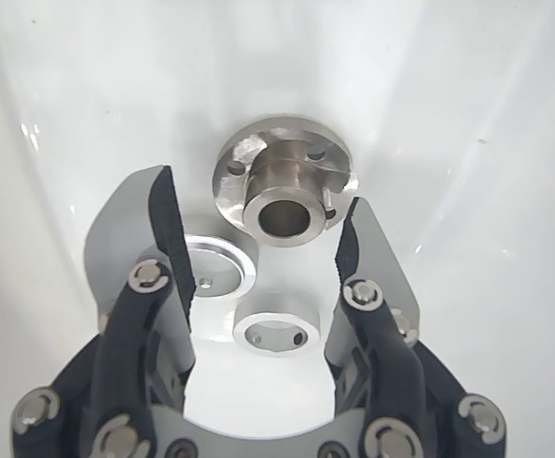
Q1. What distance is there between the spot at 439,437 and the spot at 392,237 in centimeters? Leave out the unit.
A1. 10.5

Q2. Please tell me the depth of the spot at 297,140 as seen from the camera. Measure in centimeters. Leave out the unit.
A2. 12.5

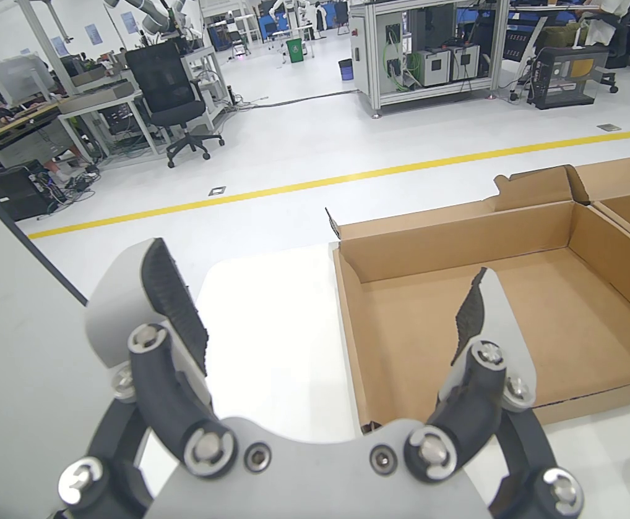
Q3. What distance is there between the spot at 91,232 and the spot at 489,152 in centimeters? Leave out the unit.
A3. 308.0

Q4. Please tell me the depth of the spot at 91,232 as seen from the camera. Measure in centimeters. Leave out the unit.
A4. 228.5

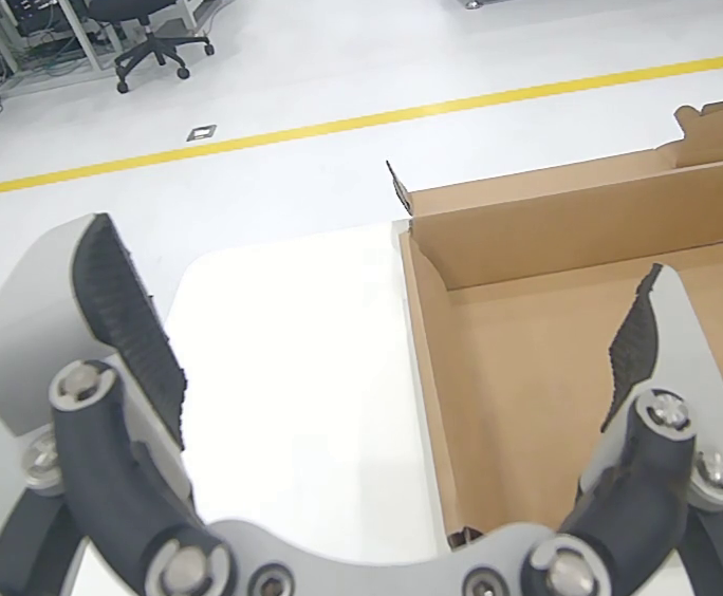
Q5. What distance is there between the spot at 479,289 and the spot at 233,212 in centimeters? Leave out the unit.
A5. 158.0

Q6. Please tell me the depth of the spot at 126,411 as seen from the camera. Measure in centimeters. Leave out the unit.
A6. 8.6

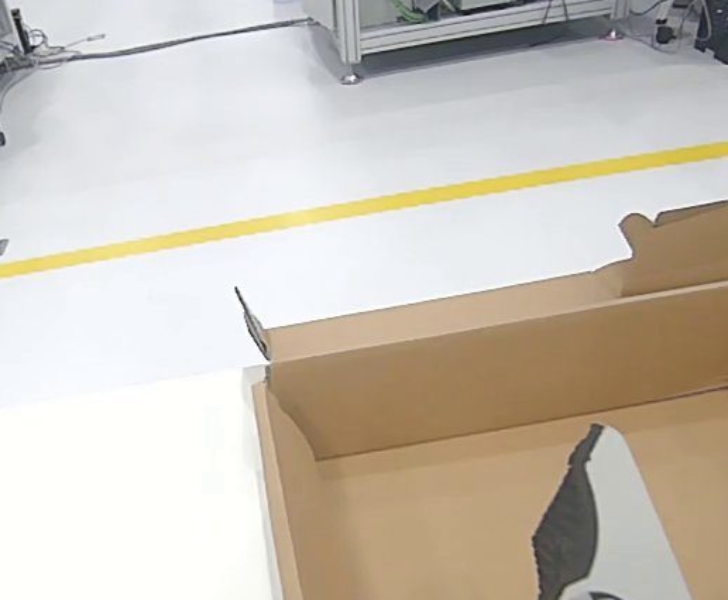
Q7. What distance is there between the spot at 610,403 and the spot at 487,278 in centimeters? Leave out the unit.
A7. 146.6

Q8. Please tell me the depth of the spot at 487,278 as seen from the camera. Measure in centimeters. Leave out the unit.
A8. 188.0

